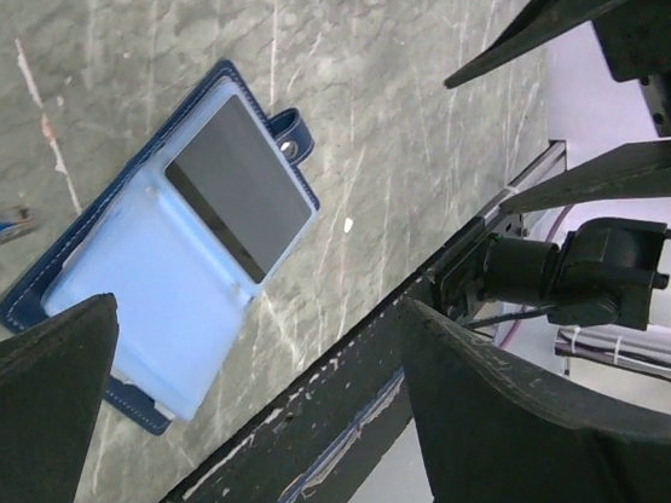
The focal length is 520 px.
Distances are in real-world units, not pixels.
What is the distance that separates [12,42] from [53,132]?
34 millimetres

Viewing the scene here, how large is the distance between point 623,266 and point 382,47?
253 mm

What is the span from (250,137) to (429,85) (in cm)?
21.7

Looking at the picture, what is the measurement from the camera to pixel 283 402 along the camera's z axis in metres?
0.324

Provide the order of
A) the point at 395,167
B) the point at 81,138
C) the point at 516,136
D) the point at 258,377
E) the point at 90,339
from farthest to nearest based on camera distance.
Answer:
the point at 516,136
the point at 395,167
the point at 258,377
the point at 81,138
the point at 90,339

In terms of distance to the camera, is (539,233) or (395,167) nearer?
(395,167)

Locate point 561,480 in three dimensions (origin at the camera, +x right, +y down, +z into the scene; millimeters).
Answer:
(28, 29, 68)

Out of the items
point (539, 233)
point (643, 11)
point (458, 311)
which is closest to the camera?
point (643, 11)

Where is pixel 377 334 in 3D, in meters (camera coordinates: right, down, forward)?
(0.031, 0.062, 0.399)

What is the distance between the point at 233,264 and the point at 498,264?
1.031 feet

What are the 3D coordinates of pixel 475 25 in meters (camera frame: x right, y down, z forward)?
(0.123, -0.200, 0.474)

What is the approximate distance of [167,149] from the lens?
0.220 metres

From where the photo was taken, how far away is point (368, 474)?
1.330 ft

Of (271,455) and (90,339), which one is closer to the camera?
(90,339)

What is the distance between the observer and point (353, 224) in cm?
35.8

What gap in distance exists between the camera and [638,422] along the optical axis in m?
0.069

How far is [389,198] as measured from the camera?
1.288ft

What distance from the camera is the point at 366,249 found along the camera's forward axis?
0.375 meters

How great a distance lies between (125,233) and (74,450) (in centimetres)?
10.8

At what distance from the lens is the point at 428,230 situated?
448 mm

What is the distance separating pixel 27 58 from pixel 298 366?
8.88 inches

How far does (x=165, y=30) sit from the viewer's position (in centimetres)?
22.4

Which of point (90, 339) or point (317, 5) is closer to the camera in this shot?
point (90, 339)
